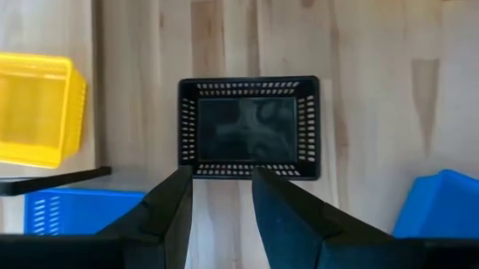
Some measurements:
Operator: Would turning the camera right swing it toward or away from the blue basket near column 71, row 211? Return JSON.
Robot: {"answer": "away from"}
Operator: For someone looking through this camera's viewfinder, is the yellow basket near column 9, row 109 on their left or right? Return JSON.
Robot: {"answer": "left"}
